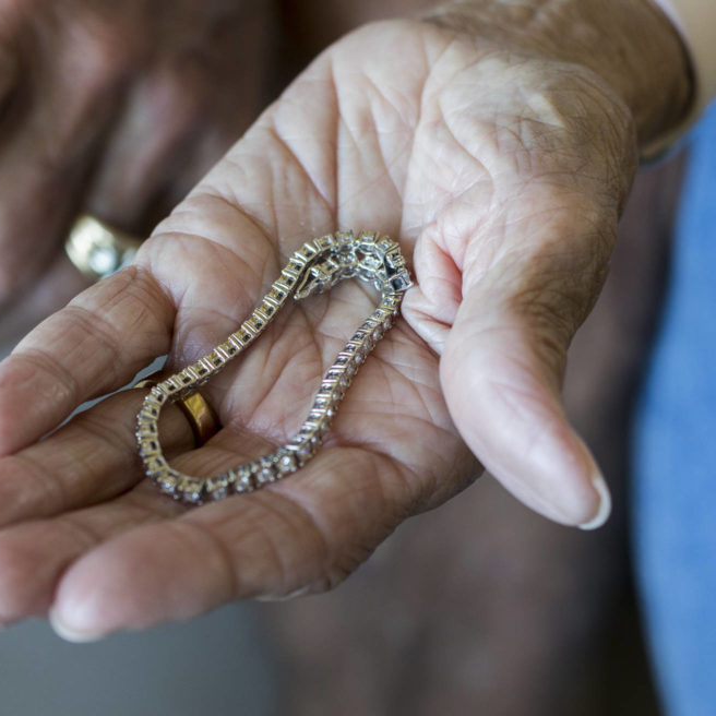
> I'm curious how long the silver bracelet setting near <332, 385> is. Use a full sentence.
Taking its longest dimension, the silver bracelet setting near <332, 385> measures about 6.9 centimeters.
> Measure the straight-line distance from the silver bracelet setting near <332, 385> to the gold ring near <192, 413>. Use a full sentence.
In the real scene, the silver bracelet setting near <332, 385> and the gold ring near <192, 413> are separated by 2.9 centimeters, point to point.
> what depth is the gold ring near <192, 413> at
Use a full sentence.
The camera's distance to the gold ring near <192, 413> comes out to 31.0 centimeters.
